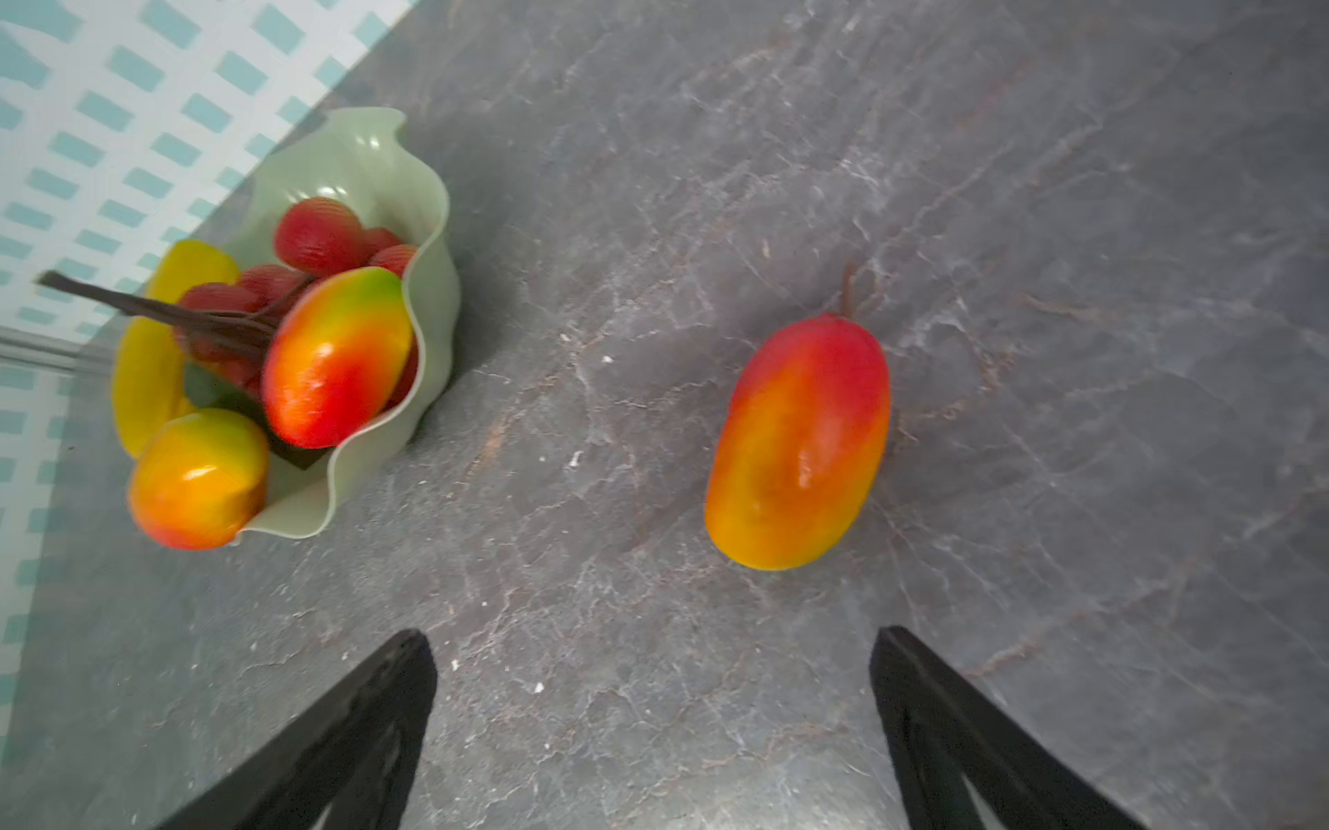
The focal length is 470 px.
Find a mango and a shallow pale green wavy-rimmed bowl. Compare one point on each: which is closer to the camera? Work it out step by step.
Mango: pixel (343, 341), depth: about 19.9 cm
Shallow pale green wavy-rimmed bowl: pixel (348, 162), depth: about 28.4 cm
Depths: 19.9 < 28.4
Answer: mango
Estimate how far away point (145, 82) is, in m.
0.425
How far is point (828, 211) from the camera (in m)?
0.199
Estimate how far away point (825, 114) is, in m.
0.209
